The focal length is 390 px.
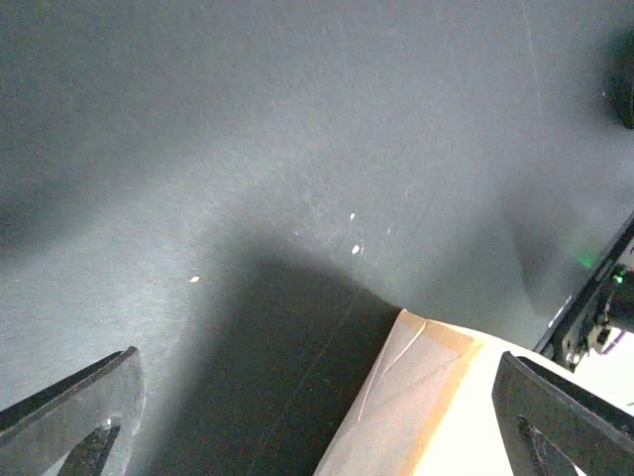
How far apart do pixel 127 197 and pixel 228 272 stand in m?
0.05

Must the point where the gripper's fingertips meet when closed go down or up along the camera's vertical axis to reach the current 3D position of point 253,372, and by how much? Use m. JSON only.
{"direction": "down", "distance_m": 0.025}

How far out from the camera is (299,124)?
0.16m

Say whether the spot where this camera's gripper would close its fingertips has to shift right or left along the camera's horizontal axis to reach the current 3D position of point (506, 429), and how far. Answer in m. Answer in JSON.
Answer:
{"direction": "right", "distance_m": 0.043}

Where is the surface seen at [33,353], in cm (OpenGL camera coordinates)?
(-9.0, -3.6, -12.1)

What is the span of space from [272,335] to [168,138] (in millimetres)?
93

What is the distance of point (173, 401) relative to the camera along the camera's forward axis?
153 millimetres

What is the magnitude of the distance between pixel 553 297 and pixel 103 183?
36.3cm

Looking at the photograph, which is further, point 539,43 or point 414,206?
point 539,43

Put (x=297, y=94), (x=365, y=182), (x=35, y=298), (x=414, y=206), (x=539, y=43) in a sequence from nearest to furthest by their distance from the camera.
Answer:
(x=35, y=298)
(x=297, y=94)
(x=365, y=182)
(x=414, y=206)
(x=539, y=43)

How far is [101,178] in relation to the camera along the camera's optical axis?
0.396 ft

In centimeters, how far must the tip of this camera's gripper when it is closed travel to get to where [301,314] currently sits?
8.5

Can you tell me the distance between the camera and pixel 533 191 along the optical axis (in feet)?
0.91

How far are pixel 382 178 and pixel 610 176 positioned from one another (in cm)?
29.3

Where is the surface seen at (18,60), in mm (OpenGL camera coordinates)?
(-81, 48, -103)

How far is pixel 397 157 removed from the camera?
0.19 m

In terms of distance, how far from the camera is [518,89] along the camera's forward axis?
0.784 feet

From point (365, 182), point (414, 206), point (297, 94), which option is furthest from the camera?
point (414, 206)

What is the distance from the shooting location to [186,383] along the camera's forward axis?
15.5 centimetres

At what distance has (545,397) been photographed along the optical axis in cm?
7.4

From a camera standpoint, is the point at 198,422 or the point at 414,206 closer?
the point at 198,422

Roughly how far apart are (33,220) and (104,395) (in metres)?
0.07

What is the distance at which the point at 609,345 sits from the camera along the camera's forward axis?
46.0 centimetres

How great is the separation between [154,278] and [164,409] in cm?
5.5

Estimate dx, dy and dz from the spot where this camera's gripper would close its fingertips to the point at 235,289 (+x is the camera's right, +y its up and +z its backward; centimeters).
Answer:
(-3.4, 1.3, -6.2)

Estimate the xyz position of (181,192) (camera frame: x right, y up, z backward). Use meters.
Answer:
(-0.048, 0.017, -0.136)
